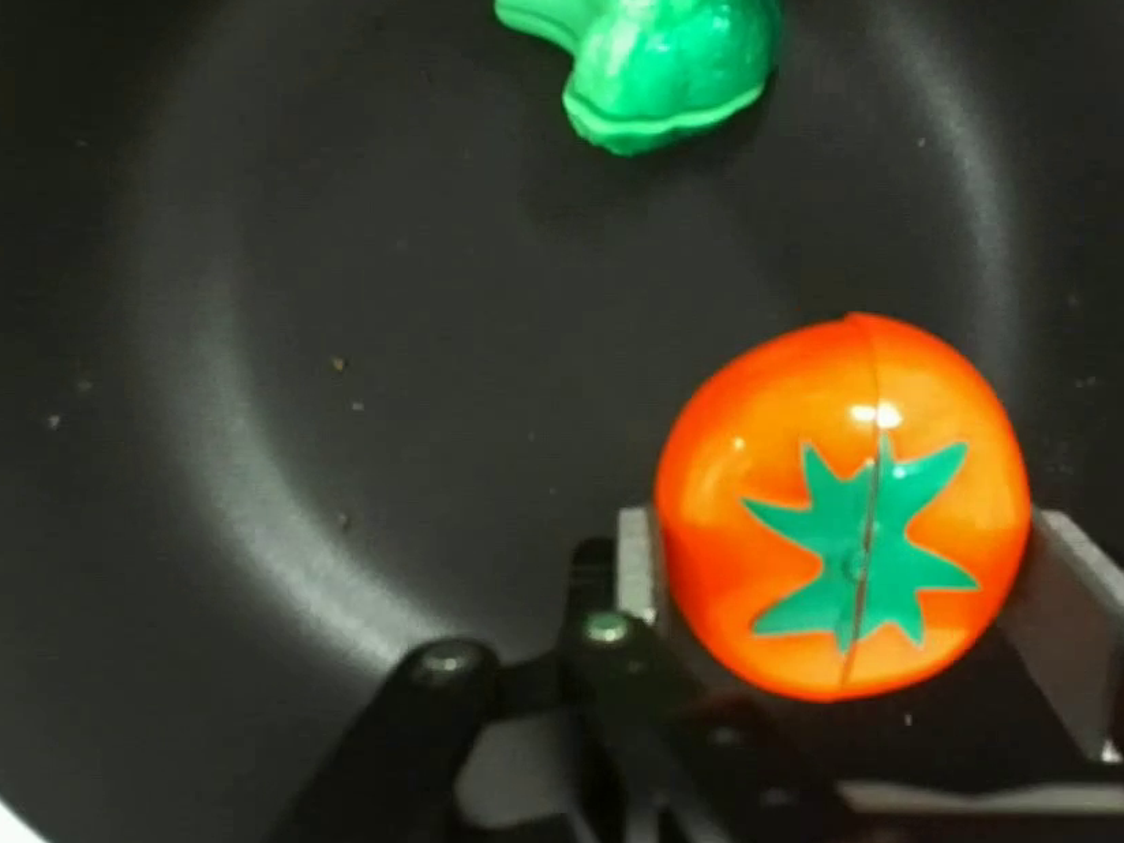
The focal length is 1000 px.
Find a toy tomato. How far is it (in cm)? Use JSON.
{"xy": [839, 484], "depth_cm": 14.1}
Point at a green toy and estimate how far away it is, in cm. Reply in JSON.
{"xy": [669, 25], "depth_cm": 19.9}
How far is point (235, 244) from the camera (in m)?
0.247
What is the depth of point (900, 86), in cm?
22.4
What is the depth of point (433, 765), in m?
0.098
